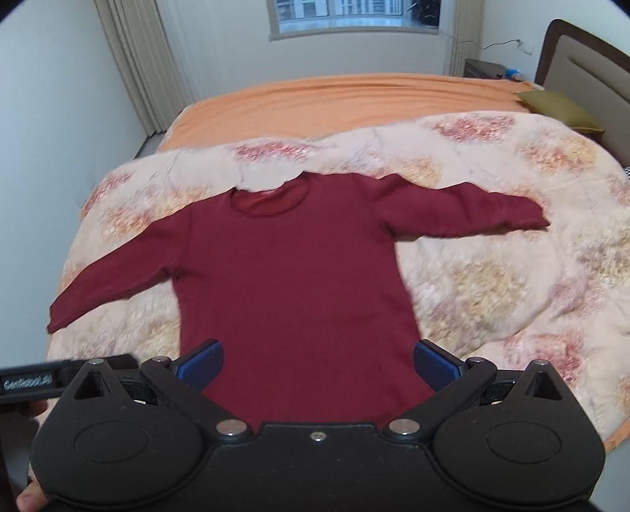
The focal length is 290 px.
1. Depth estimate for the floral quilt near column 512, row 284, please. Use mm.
About 450 mm.
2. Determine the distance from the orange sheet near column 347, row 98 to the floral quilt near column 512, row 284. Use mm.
About 1011 mm, straight-line.
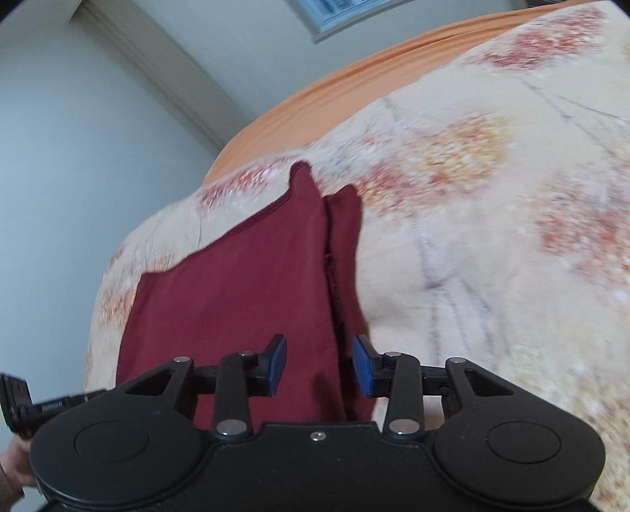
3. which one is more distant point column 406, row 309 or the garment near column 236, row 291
The garment near column 236, row 291 is deeper.
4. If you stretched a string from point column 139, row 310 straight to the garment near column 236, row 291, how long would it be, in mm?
239 mm or so.
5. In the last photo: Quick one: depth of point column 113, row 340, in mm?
It's 482 mm away.
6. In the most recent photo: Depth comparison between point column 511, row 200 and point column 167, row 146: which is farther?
That's point column 167, row 146.
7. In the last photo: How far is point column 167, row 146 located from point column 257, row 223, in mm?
~2151 mm
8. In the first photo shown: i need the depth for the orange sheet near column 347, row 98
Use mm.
Around 1085 mm.
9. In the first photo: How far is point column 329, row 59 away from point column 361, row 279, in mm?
About 2386 mm, straight-line.
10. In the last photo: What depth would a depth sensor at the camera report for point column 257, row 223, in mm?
It's about 363 mm away.
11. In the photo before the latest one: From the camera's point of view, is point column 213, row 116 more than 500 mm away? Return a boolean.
true
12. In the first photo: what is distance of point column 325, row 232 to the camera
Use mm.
Approximately 536 mm.
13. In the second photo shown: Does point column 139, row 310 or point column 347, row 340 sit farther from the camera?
Point column 139, row 310, it's more distant.
